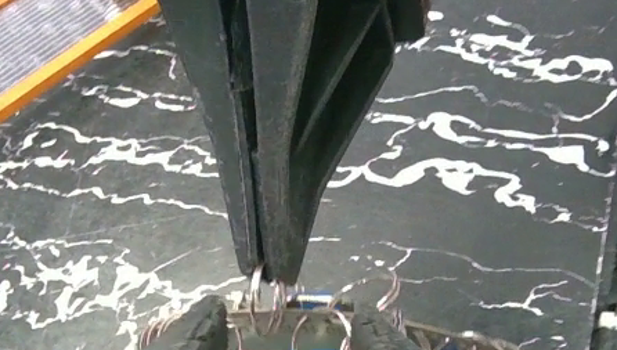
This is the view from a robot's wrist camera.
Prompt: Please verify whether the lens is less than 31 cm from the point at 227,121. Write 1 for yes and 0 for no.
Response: 1

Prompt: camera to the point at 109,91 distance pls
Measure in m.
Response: Around 0.474 m

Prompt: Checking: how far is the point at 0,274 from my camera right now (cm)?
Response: Around 36.0 cm

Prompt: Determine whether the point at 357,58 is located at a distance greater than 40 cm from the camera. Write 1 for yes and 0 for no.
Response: 0

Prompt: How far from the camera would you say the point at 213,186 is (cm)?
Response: Around 37.7 cm

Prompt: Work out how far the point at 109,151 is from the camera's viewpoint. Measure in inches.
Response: Around 16.6 in

